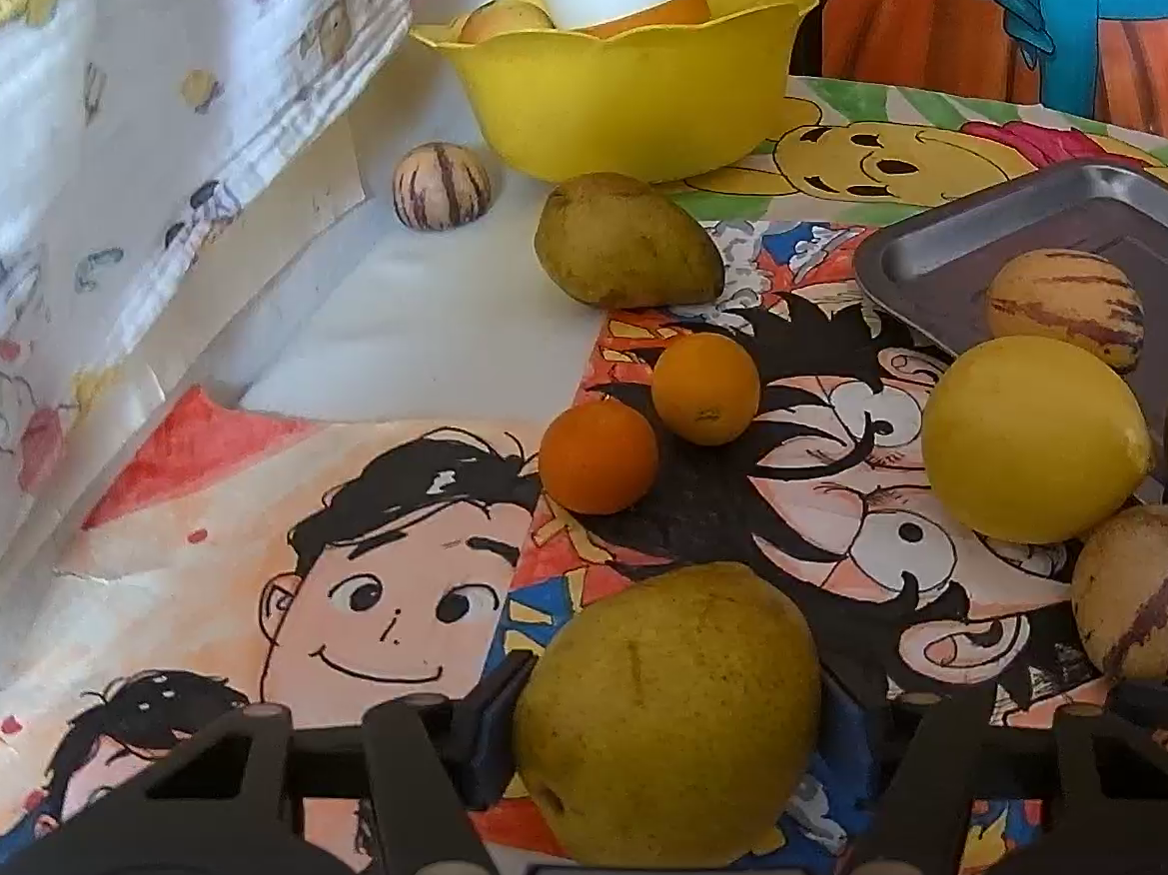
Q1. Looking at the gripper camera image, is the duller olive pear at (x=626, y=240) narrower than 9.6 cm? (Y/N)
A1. Y

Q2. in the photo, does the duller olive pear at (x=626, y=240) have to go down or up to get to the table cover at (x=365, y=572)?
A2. down

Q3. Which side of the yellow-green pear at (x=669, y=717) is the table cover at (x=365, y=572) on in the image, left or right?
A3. left

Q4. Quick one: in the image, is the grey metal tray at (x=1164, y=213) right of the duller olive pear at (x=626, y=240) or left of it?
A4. right

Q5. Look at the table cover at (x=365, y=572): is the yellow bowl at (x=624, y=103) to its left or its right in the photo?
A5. right

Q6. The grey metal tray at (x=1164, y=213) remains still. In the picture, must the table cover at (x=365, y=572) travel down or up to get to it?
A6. up

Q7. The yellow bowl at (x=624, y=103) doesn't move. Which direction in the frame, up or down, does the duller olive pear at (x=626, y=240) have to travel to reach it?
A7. up

